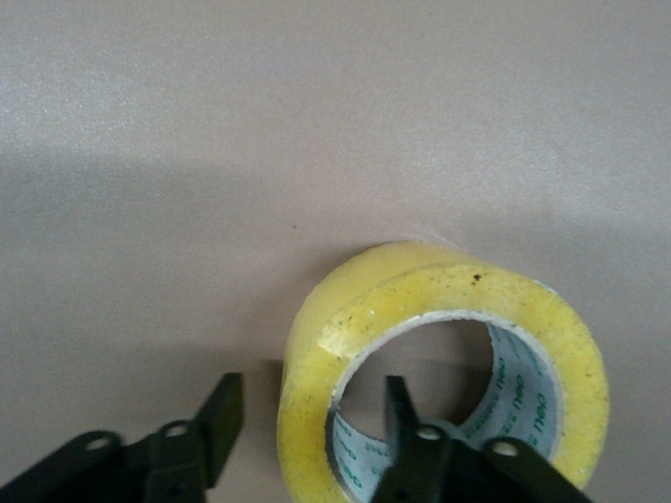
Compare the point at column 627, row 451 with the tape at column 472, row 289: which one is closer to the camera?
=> The tape at column 472, row 289.
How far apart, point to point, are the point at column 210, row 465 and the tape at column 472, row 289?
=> Approximately 3.7 inches.
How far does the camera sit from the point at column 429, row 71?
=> Approximately 6.1 inches.
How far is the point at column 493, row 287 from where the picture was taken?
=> Approximately 4.7 inches.
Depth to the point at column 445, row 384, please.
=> Approximately 6.9 inches.
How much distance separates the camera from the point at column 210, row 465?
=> Approximately 4.8 inches.
